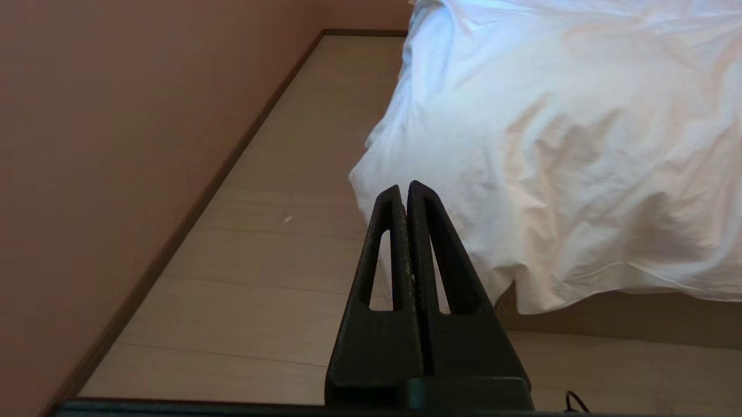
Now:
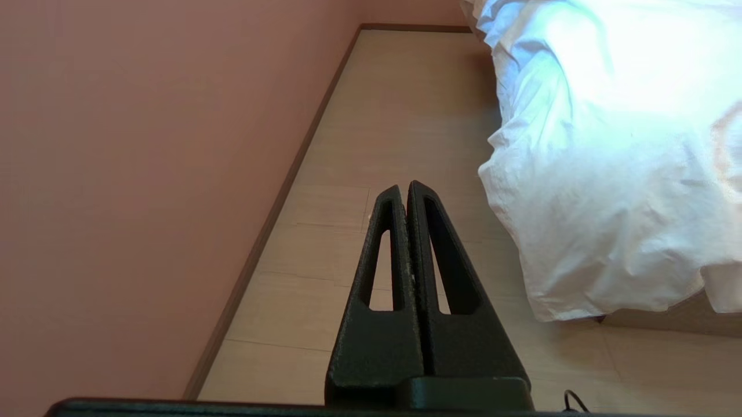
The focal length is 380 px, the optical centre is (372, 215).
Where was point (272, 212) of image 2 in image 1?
[189, 217]
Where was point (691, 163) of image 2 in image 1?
[488, 166]
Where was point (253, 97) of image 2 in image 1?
[154, 105]
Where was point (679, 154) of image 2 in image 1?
[480, 158]
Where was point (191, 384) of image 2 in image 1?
[67, 386]
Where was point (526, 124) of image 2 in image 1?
[384, 128]
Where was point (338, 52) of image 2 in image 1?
[288, 58]
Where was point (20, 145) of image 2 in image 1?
out of view
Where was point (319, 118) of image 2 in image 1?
[260, 123]
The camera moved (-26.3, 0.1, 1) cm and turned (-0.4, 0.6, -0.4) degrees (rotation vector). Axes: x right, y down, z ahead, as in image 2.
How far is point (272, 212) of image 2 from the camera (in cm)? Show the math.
Same point in image 1: (189, 217)
Lens distortion: small
With the camera's turn undone = (189, 217) rotated by (0.4, -0.6, 0.4) degrees = (184, 213)
Shift in x = 184 − 272 = -88 px
Pixels from centre = 184 − 372 = -188 px
Depth = (focal length × move right − pixels from centre × move ahead) / shift = (380 × (-26.3) − (-188) × 1) / (-88) = (-9994 − (-188)) / (-88) = -9806 / (-88) = 111.4 cm
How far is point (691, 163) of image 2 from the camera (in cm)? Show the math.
Same point in image 1: (488, 166)
Lens distortion: small
With the camera's turn undone = (488, 166) rotated by (0.4, -0.6, 0.4) degrees = (484, 164)
Shift in x = 484 − 691 = -207 px
Pixels from centre = 484 − 372 = 112 px
Depth = (focal length × move right − pixels from centre × move ahead) / shift = (380 × (-26.3) − 112 × 1) / (-207) = (-9994 − 112) / (-207) = -10106 / (-207) = 48.8 cm
